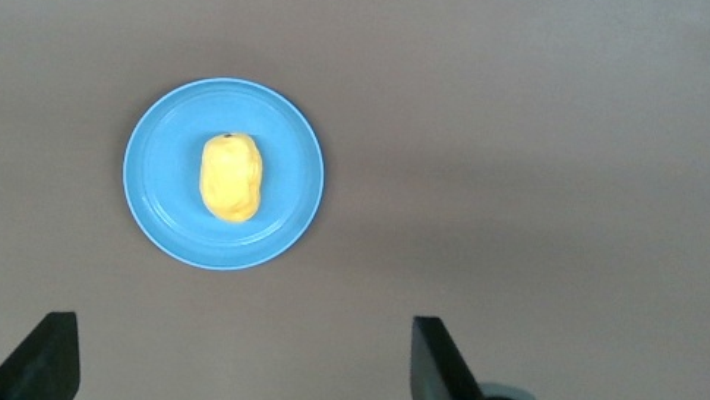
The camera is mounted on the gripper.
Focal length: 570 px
If you read the photo like a line of Hebrew text, does the light-blue plate near (201, 110) come after or before the middle?
A) after B) before

A)

Which half of the picture (right or left) would you mask so that the yellow potato stays visible?
A) right B) left

A)

